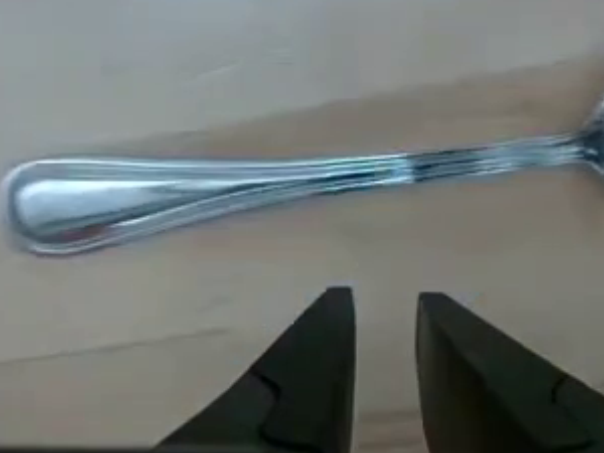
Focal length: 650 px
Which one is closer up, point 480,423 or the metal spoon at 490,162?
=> point 480,423
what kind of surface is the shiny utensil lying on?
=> it's lying on a light wooden surface.
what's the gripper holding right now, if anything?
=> the gripper isn't holding anything.
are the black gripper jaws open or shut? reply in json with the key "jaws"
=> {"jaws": "open"}
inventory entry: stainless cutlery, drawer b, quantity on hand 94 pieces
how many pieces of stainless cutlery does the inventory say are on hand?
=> 94 pieces
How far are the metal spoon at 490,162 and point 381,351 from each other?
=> roughly 46 millimeters
